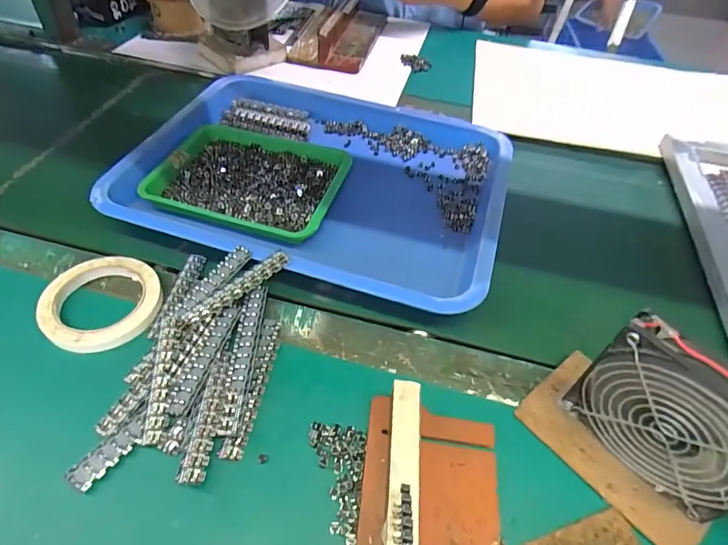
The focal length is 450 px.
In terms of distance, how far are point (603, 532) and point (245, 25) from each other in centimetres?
78.7

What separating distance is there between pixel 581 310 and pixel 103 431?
0.468 m

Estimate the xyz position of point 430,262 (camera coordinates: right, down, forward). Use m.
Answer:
(0.073, -0.011, 0.506)

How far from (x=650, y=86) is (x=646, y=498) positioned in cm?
78.0

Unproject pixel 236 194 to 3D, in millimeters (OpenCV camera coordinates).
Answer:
(-152, -92, 532)

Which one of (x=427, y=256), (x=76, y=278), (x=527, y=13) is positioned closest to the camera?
(x=76, y=278)

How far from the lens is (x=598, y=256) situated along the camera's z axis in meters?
0.538

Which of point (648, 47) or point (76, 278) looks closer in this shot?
point (76, 278)

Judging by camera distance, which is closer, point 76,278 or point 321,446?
point 321,446

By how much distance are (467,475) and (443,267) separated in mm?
223

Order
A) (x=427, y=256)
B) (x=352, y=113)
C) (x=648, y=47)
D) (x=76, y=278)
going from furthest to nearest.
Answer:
(x=648, y=47) → (x=352, y=113) → (x=427, y=256) → (x=76, y=278)

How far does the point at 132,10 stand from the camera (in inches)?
34.02

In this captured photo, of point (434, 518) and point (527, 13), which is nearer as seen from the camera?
point (434, 518)

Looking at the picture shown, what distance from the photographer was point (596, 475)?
358 mm

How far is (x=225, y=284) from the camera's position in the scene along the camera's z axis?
42.2 cm

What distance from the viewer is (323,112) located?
670mm

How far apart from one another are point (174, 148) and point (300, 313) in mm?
296

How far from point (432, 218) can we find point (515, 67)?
0.487 meters

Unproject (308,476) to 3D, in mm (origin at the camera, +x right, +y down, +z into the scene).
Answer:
(-42, 153, 339)

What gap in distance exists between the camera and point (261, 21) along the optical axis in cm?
72.1

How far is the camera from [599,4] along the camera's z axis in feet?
7.550

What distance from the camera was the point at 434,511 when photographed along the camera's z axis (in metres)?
0.326

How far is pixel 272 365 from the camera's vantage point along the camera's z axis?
0.397m
